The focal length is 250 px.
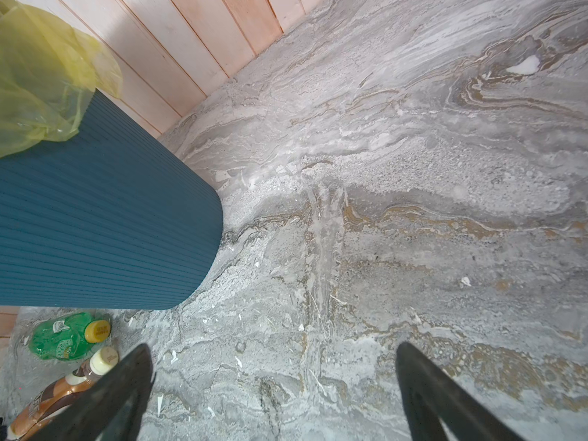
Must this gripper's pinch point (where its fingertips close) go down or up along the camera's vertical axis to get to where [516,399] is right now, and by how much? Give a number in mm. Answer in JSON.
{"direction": "down", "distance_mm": 57}

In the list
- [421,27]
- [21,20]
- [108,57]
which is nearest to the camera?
[21,20]

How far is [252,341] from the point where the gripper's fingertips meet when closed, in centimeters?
18.6

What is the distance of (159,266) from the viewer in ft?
0.851

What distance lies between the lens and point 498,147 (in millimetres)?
226

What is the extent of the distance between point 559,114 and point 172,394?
0.453 metres

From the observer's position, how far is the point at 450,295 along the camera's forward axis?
0.204 m

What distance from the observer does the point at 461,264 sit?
208 mm

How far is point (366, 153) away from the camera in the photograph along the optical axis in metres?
0.281

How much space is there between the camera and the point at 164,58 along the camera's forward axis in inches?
18.05

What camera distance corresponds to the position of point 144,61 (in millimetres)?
453

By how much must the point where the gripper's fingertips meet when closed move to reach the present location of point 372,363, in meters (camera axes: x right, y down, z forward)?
(0.073, 0.061, 0.116)

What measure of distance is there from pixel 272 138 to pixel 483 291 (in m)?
0.288

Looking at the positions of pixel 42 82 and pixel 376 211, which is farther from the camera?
pixel 376 211

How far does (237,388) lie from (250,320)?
6.2cm

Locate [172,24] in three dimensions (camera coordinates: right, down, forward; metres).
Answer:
(-0.219, -0.333, 0.422)

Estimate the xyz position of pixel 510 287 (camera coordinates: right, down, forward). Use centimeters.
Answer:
(15.3, 4.5, 19.1)

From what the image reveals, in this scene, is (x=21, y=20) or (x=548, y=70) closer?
(x=21, y=20)

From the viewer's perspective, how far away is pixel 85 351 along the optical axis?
14.79 inches

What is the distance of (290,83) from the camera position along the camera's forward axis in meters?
0.384

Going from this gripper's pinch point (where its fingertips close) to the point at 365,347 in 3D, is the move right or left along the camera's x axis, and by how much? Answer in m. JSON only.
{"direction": "right", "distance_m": 0.069}

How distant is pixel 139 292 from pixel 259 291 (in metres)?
0.133

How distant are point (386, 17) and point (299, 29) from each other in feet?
0.504

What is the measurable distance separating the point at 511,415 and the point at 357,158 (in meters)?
0.222

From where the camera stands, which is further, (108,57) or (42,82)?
(108,57)

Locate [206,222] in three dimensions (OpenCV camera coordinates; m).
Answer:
(-0.115, 0.002, 0.311)

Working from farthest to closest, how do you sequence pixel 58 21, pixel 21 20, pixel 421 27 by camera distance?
pixel 421 27
pixel 58 21
pixel 21 20
